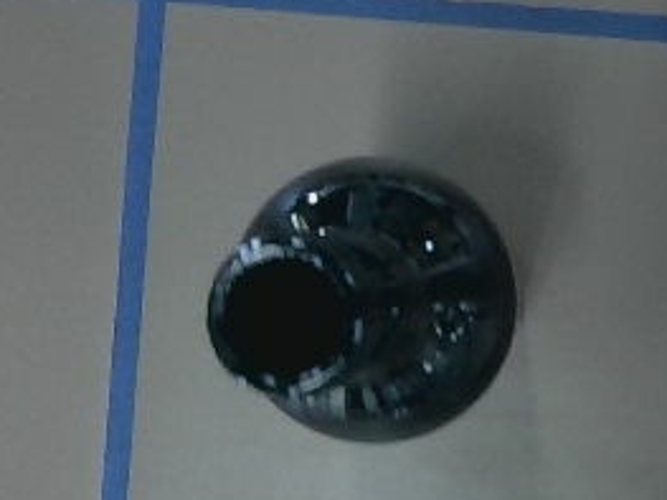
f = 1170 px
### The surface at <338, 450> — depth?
about 17.6 inches

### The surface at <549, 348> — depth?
about 17.1 inches

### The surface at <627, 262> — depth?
about 16.9 inches

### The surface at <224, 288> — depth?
about 7.9 inches

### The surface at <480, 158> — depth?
about 17.4 inches

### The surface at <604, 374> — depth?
about 16.9 inches

